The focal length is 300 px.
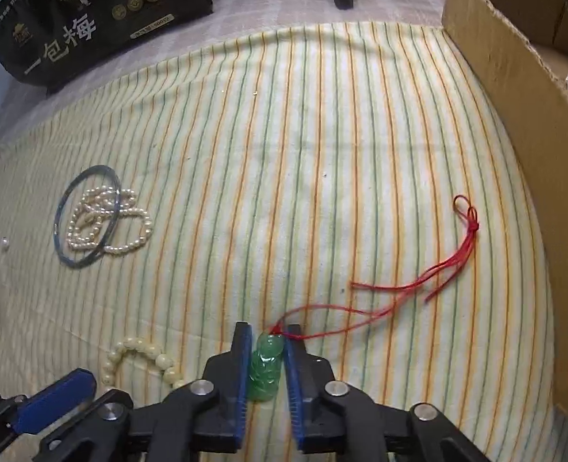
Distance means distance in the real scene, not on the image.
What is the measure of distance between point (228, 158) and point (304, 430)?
0.424 feet

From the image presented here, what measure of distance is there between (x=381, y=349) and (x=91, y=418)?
4.16 inches

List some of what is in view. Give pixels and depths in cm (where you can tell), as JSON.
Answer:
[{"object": "green jade pendant", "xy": [263, 366], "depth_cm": 11.3}, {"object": "black printed bag", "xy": [92, 8]}, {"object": "red cord", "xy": [418, 286]}, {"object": "cardboard box", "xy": [546, 160]}]

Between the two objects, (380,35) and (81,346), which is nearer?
(81,346)

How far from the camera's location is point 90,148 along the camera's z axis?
181 millimetres

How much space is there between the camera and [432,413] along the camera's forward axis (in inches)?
2.46

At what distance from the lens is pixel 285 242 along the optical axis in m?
0.130

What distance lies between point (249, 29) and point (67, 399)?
0.903 ft

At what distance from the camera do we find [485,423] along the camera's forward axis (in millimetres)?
86

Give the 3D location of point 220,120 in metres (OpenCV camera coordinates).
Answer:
(-0.036, -0.065, 0.160)

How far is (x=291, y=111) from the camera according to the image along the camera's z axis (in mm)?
152

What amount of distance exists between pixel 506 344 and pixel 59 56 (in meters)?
0.425

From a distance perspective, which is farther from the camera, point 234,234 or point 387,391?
point 234,234

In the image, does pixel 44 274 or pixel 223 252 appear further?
pixel 44 274

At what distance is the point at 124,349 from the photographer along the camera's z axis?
5.03 inches

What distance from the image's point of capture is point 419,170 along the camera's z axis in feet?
0.420

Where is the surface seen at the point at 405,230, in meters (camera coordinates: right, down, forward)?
(0.053, -0.001, 0.121)

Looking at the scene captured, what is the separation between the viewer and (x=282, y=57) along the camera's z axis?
0.545ft
